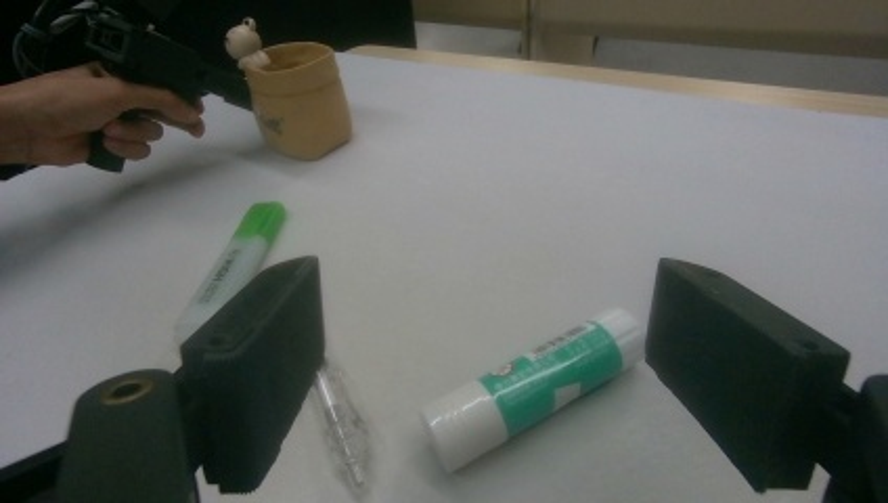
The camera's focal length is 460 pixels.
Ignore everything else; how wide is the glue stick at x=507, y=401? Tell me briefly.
I'd put it at 0.023 m.
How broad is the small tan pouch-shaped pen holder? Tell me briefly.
0.074 m, roughly.
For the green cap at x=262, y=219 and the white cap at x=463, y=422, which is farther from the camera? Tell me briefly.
Looks like the green cap.
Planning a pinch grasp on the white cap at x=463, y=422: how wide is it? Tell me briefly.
About 0.025 m.
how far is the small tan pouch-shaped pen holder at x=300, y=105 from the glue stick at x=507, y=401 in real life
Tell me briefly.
Around 0.296 m.
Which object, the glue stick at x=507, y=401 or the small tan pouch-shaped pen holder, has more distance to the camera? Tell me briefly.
I'd go with the small tan pouch-shaped pen holder.
